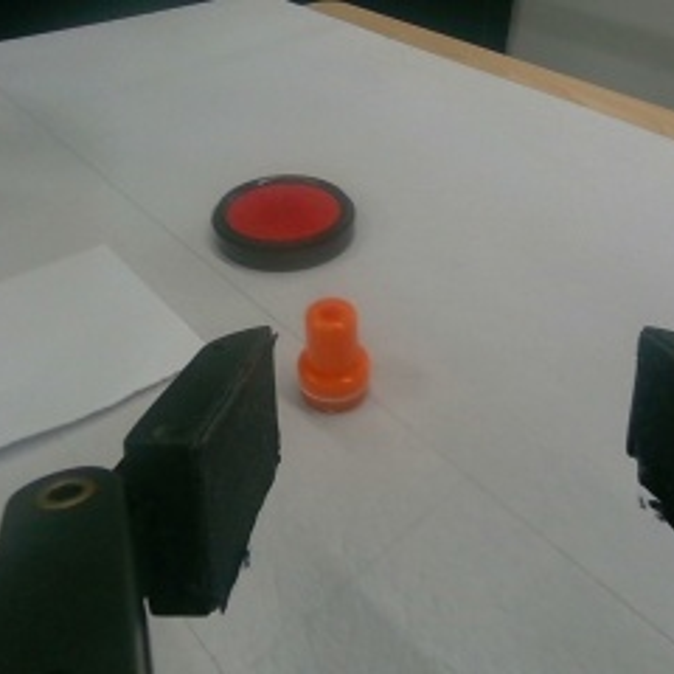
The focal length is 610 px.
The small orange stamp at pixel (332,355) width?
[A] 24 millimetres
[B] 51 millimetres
A

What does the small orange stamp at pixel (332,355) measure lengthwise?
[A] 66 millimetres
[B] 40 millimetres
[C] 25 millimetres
B

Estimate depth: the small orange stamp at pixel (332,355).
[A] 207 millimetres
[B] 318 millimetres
A

